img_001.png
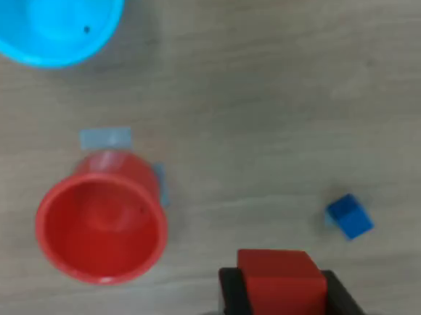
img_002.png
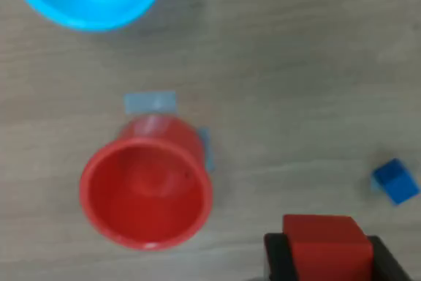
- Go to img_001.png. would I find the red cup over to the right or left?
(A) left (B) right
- (A)
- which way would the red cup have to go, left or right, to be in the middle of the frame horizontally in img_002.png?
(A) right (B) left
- (A)
